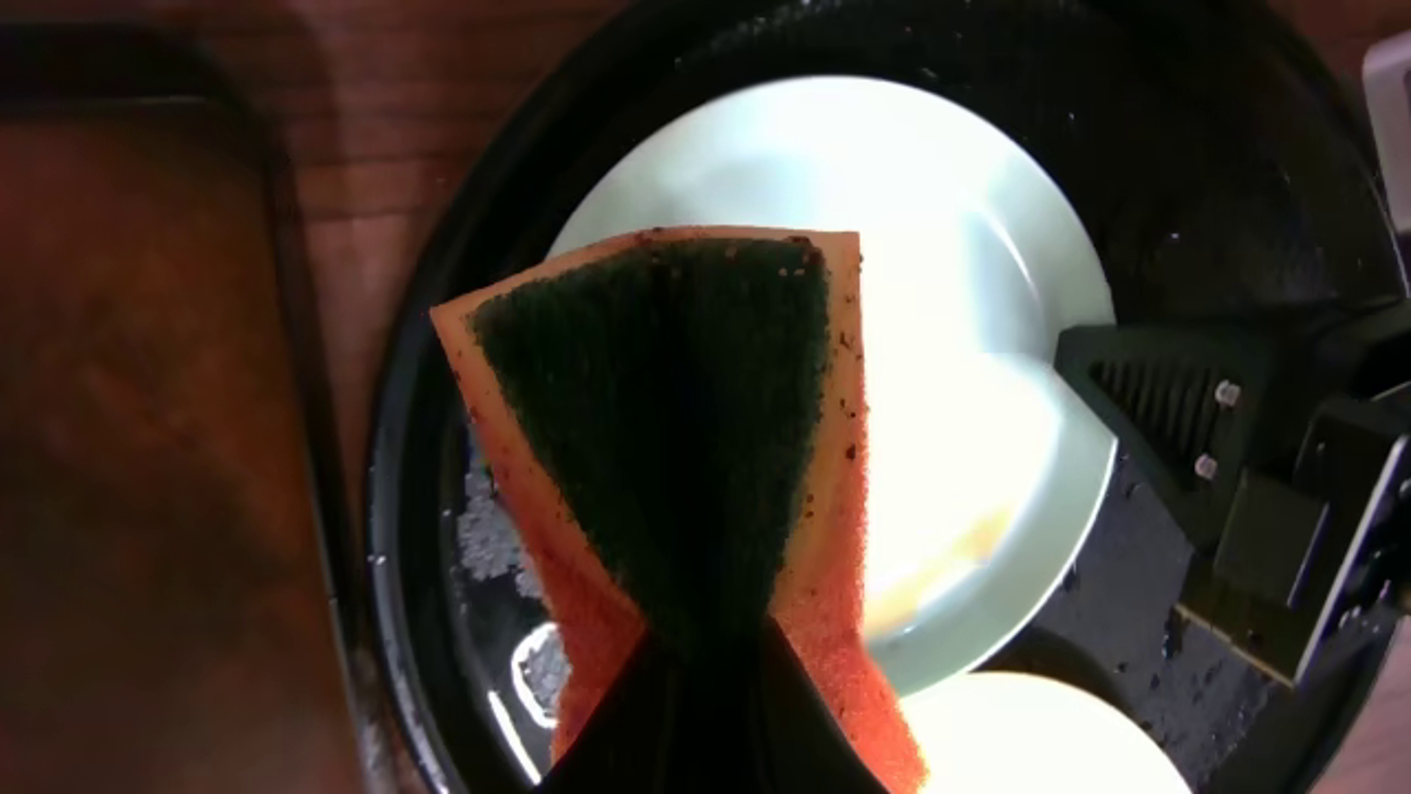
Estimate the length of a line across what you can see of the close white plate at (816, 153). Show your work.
Real size: about 18.5 cm
Opposite edges: (711, 102), (1072, 559)
Size in the image = sqrt((1072 - 711)^2 + (559 - 102)^2) = 582 px
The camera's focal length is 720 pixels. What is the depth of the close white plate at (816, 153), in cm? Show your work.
Distance = focal length * real size / size in the image = 720 * 18.5 / 582 = 22.9 cm
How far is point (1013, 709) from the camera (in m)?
0.24
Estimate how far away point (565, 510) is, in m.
0.09
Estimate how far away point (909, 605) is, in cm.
23.6
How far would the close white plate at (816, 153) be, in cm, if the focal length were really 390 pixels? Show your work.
Distance = focal length * real size / size in the image = 390 * 18.5 / 582 = 12.4 cm
